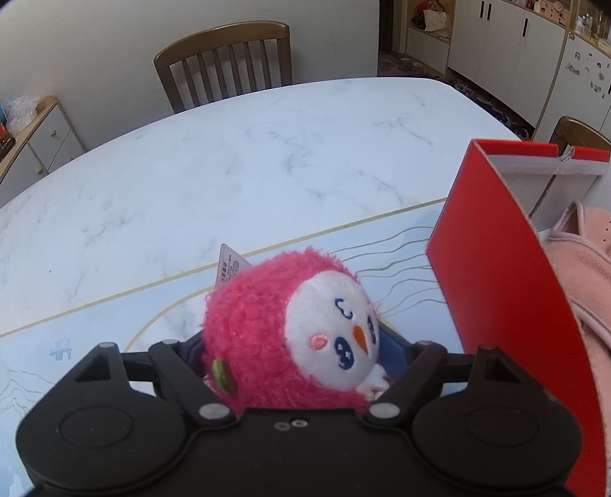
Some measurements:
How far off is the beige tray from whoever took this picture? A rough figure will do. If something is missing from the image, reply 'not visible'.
not visible

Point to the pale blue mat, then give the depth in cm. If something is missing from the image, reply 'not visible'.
(93, 329), 19 cm

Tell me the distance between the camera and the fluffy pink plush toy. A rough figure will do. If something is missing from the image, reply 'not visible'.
10 cm.

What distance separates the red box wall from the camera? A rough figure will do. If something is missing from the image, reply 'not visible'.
13 cm.

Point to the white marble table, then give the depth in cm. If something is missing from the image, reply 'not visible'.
(229, 163), 30 cm

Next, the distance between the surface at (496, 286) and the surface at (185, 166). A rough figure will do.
32 cm.

